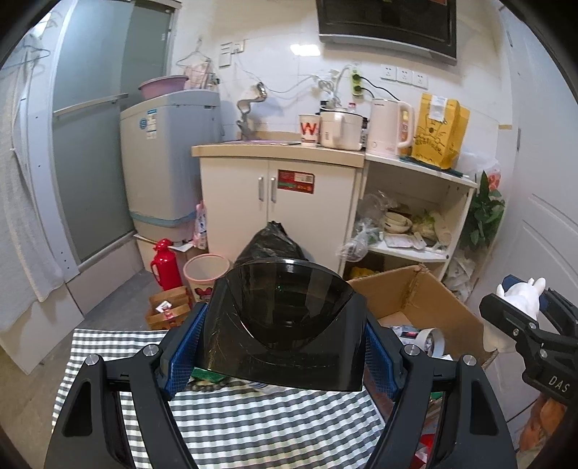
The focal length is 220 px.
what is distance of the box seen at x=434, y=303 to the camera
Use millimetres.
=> Approx. 400 mm
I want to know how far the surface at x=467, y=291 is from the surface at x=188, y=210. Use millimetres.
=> Approx. 1566 mm
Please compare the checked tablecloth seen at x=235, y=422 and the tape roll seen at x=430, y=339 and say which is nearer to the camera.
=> The checked tablecloth
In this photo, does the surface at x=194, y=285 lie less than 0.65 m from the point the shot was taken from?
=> No
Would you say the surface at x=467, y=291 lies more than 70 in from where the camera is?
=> No
